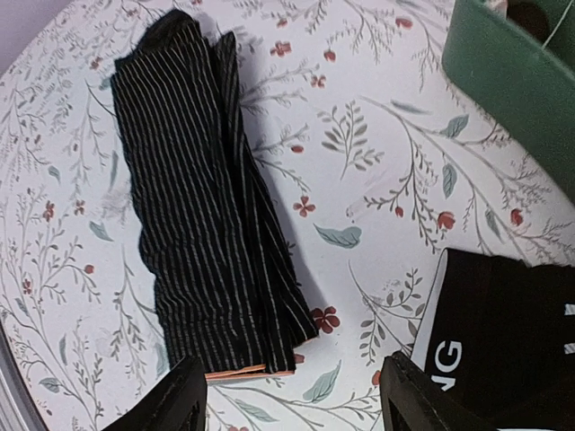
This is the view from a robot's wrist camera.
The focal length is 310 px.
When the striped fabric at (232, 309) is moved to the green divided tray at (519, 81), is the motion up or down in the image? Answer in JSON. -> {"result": "up"}
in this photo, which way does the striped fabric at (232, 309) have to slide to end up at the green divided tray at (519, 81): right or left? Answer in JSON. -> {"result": "right"}
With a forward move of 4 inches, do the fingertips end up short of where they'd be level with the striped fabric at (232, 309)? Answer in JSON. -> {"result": false}
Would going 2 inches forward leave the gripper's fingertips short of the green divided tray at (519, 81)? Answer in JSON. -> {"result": true}
